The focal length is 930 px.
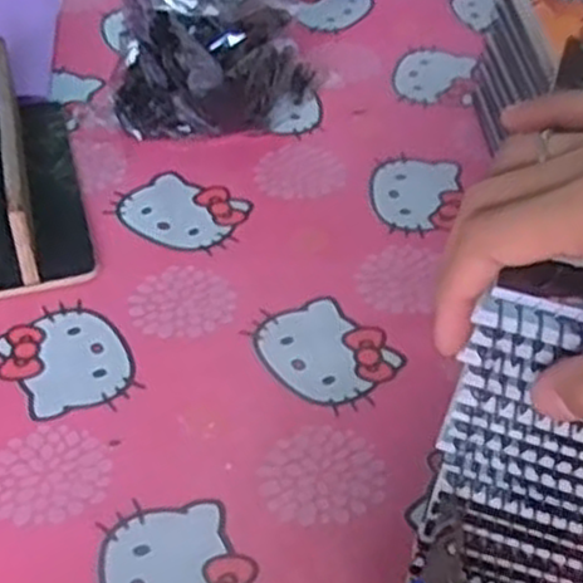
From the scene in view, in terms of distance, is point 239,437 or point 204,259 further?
point 204,259

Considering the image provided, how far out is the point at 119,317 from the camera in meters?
0.584

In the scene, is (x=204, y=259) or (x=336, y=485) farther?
(x=204, y=259)

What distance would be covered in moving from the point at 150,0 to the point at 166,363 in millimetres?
236

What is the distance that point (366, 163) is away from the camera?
699 mm

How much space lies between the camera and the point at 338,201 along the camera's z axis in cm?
66.9

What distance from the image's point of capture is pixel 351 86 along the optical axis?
30.28 inches

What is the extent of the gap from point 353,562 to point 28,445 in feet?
0.632

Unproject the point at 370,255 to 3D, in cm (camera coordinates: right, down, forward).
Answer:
(5.3, -2.4, 62.8)

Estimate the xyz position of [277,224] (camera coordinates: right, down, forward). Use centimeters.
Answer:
(-1.0, -4.7, 65.2)

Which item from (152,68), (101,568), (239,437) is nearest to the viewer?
(101,568)

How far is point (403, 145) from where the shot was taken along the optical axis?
2.345 feet

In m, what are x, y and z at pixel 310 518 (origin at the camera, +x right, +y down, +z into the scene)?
(0.010, 0.120, 0.489)

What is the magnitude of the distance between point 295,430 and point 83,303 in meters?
0.166

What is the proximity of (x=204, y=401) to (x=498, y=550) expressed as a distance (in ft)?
0.702

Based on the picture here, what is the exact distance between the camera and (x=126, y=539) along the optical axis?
18.84 inches

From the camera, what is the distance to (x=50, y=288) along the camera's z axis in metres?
0.599

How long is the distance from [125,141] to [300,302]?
20.8 centimetres

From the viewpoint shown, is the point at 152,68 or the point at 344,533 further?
the point at 152,68

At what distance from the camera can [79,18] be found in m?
0.837

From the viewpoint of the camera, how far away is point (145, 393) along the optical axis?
1.783 feet

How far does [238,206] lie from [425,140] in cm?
16.4

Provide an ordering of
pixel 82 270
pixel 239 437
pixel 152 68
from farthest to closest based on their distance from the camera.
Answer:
pixel 152 68 → pixel 82 270 → pixel 239 437
